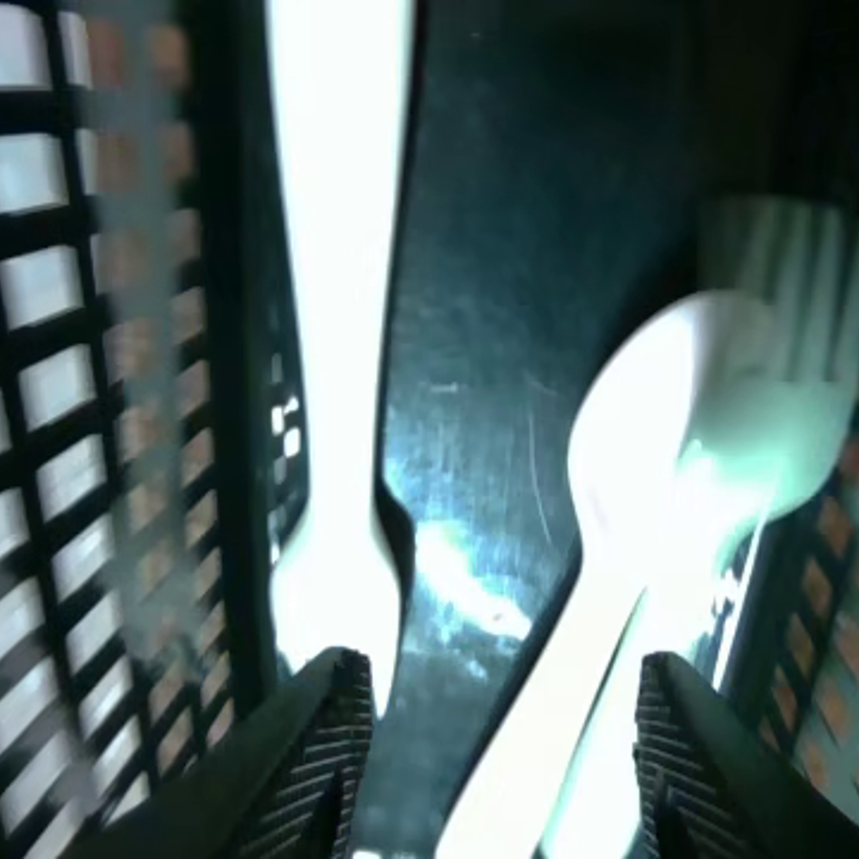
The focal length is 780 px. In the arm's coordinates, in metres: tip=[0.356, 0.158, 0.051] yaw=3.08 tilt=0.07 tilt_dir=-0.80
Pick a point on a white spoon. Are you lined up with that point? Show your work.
White spoon: pixel (635, 449)
Going straight down, the gripper lands at: (515, 494)
Error right in the picture: about 0.021 m
Error up in the picture: about 0.015 m
Picture right, in the arm's axes = (cos(yaw), sin(yaw)) = (cos(3.08), sin(3.08)) = (-0.998, 0.062)
Picture up, in the arm's axes = (-sin(yaw), cos(yaw)) = (-0.062, -0.998)
Move = error right * picture right + error up * picture up = 0.021 * (-0.998, 0.062) + 0.015 * (-0.062, -0.998) = (-0.022, -0.014) m
New position = tip + move = (0.356, 0.158) + (-0.022, -0.014) = (0.334, 0.144) m
Distance to move = sqrt((-0.022)^2 + (-0.014)^2) = 0.026 m
Lined up (within 0.02 m)? 0.026 >= 0.02, so no
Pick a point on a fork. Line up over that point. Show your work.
Fork: pixel (807, 251)
Going straight down, the gripper lands at: (515, 494)
Error right in the picture: about 0.046 m
Error up in the picture: about 0.048 m
Picture right, in the arm's axes = (cos(yaw), sin(yaw)) = (cos(3.08), sin(3.08)) = (-0.998, 0.062)
Picture up, in the arm's axes = (-sin(yaw), cos(yaw)) = (-0.062, -0.998)
Move = error right * picture right + error up * picture up = 0.046 * (-0.998, 0.062) + 0.048 * (-0.062, -0.998) = (-0.049, -0.045) m
New position = tip + move = (0.356, 0.158) + (-0.049, -0.045) = (0.307, 0.113) m
Distance to move = sqrt((-0.049)^2 + (-0.045)^2) = 0.067 m
Lined up already (within 0.02 m)? 0.067 >= 0.02, so no
